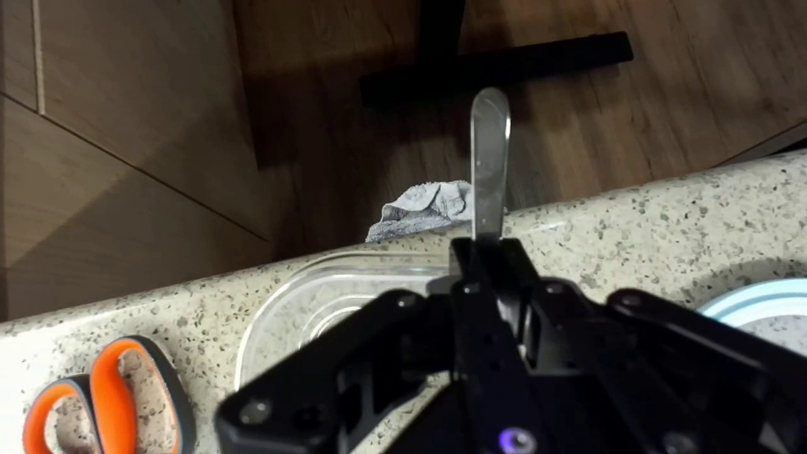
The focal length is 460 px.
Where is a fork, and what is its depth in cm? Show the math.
Position in the image: (490, 164)
Endpoints: (490, 87), (490, 238)
Span in pixels = 238 − 87 = 151 px
Actual span ≈ 5.0 cm
Depth = focal length × actual span ÷ span in pixels = 460 × 5.0 ÷ 151 = 15.2 cm
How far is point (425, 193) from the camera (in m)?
0.352
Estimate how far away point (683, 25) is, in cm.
120.8
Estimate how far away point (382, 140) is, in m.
1.130
